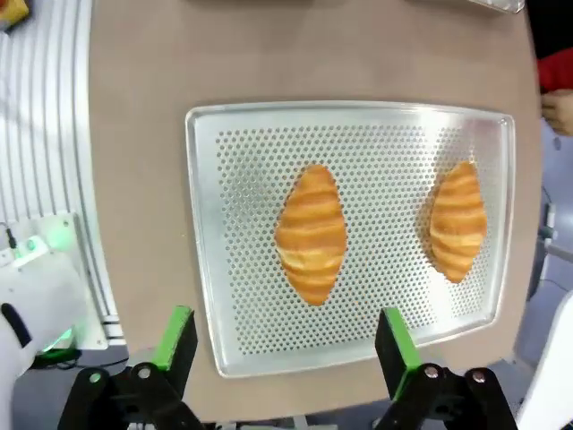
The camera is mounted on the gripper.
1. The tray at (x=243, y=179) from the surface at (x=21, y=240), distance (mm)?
402 millimeters
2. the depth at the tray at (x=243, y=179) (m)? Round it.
0.33 meters
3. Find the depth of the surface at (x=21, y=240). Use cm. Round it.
40 centimeters
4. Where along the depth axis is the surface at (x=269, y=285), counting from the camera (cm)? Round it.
35 centimeters
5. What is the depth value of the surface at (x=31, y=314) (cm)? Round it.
31 centimeters
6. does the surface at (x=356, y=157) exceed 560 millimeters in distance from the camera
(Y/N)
N
